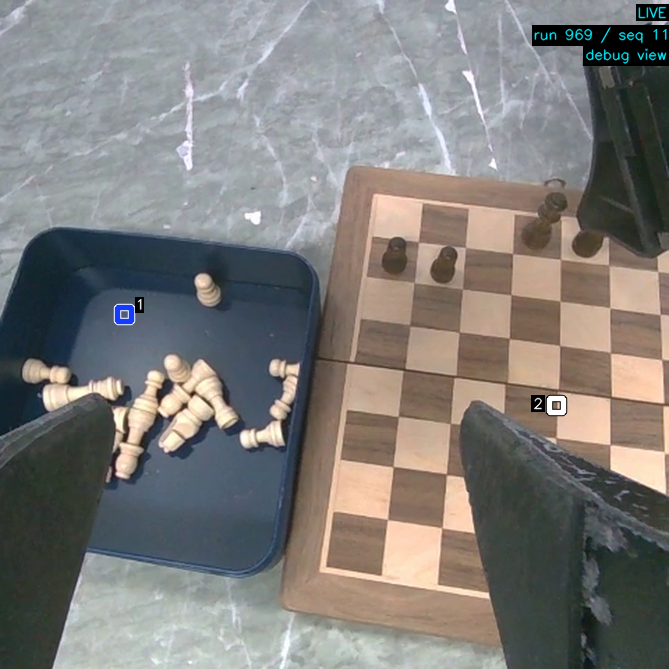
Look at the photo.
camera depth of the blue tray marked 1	16.2 in
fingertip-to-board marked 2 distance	10.1 in
